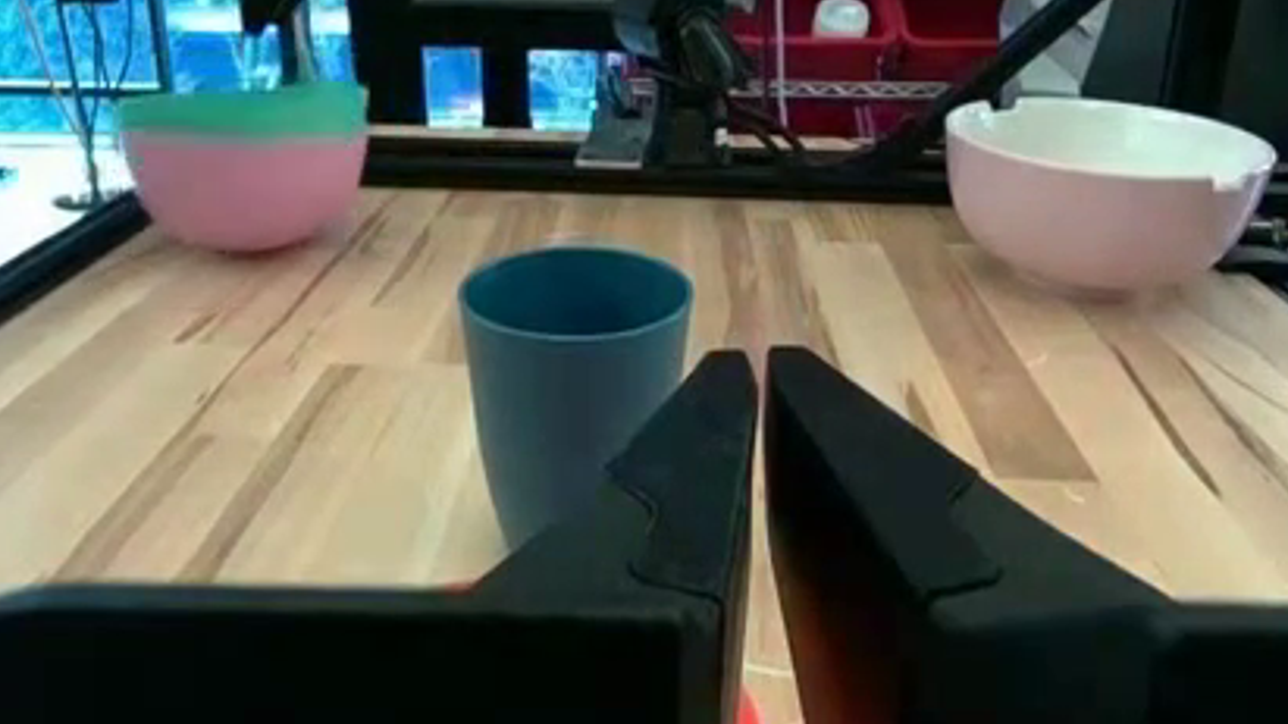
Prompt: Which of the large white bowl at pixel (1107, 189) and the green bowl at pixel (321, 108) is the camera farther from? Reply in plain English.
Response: Of the large white bowl at pixel (1107, 189) and the green bowl at pixel (321, 108), the one with the larger depth is the green bowl.

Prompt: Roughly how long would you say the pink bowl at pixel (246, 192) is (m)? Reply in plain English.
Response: The maximum extent of the pink bowl at pixel (246, 192) is roughly 0.123 m.

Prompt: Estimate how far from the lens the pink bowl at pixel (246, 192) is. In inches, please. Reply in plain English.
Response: The pink bowl at pixel (246, 192) is at a depth of 22.9 in.

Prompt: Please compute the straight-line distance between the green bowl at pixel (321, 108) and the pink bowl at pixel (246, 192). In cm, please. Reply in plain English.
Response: The distance from the green bowl at pixel (321, 108) to the pink bowl at pixel (246, 192) is 8.4 cm.

